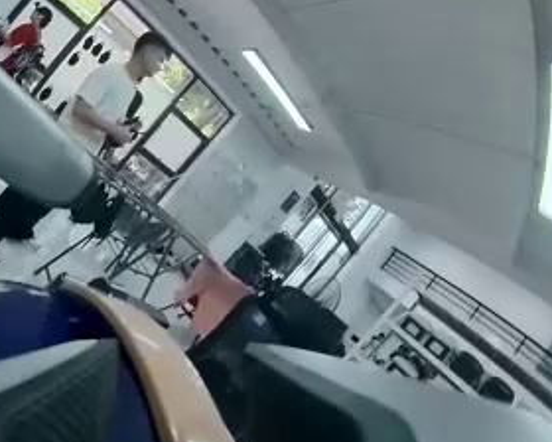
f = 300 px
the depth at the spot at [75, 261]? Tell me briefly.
Somewhere near 224 cm.
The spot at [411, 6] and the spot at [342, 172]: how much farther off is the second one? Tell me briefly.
By about 281 cm.
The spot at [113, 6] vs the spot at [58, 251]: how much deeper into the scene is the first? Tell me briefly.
The spot at [113, 6] is farther by 84 cm.
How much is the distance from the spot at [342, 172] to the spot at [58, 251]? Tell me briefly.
Around 377 cm.
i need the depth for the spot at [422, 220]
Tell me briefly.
It's about 365 cm away.
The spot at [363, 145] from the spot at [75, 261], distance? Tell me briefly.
Close to 333 cm.
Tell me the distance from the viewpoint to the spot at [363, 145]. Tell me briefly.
That's 355 cm.
